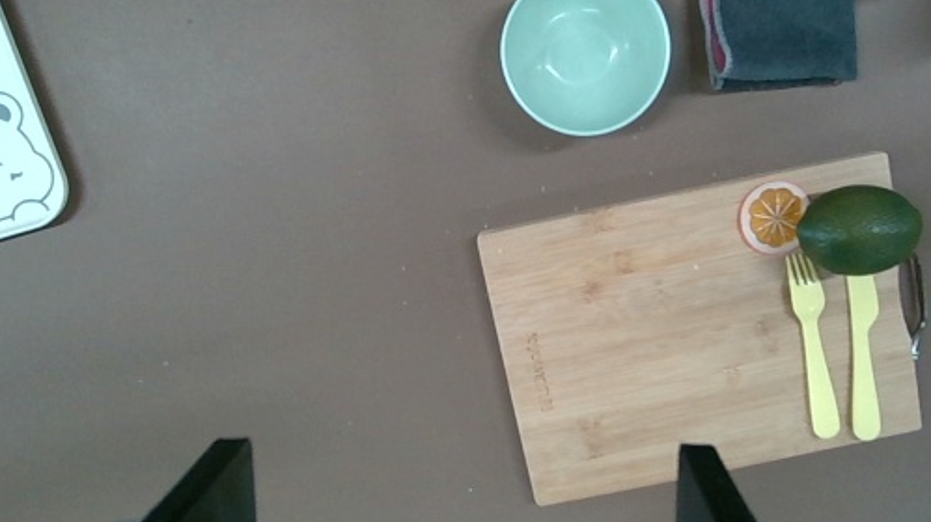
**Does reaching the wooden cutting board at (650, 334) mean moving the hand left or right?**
Right.

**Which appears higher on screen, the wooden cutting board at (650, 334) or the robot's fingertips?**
The wooden cutting board at (650, 334).

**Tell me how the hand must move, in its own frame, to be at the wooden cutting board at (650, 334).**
Right: 120 mm, down: 97 mm, forward: 408 mm.

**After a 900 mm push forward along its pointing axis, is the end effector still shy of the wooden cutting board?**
No.

